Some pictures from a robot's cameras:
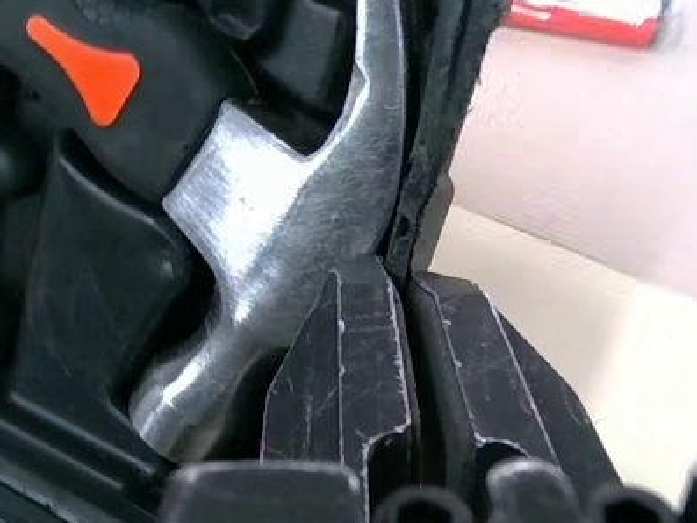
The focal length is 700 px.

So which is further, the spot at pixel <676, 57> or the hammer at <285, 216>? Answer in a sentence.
The spot at pixel <676, 57> is further.

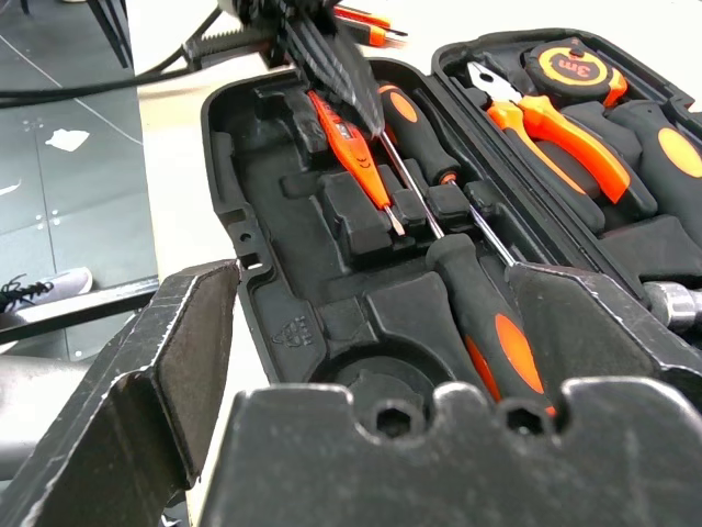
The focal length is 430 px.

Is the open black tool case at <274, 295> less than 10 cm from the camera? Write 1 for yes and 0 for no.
0

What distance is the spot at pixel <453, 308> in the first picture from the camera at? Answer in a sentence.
The camera is 8.8 cm from the spot at pixel <453, 308> in the first picture.

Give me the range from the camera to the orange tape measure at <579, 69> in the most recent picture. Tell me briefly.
About 29.0 cm.

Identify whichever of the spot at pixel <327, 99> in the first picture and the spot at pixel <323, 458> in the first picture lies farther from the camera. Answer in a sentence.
The spot at pixel <327, 99> in the first picture is the more distant one.

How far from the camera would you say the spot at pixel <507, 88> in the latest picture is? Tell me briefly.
Somewhere near 28.0 cm.

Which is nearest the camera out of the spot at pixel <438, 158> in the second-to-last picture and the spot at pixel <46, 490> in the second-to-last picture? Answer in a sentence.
The spot at pixel <438, 158> in the second-to-last picture is nearer.

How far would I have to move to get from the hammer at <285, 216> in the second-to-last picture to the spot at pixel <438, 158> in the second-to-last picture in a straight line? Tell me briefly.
Just about 2.4 cm.

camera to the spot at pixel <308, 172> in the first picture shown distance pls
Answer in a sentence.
I'd say 10.2 cm.

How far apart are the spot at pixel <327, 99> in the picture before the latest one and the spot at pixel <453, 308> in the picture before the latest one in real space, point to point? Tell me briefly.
About 3.9 cm apart.

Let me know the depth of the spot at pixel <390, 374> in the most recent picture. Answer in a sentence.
That's 17.4 cm.

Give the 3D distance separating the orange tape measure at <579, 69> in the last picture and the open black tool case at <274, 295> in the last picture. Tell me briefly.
About 26.0 cm apart.

